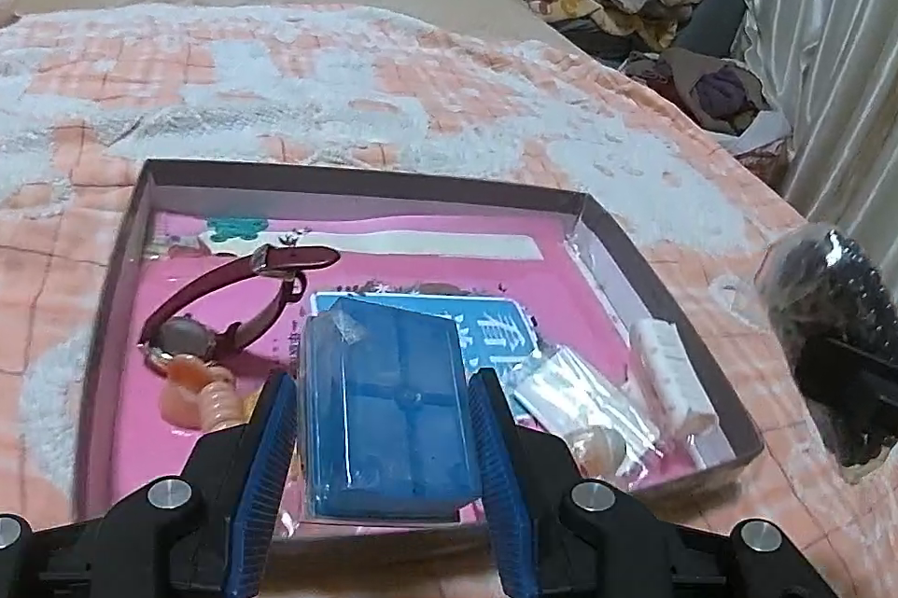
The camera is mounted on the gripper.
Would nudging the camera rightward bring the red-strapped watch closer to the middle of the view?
no

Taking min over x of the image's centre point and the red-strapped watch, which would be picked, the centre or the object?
the object

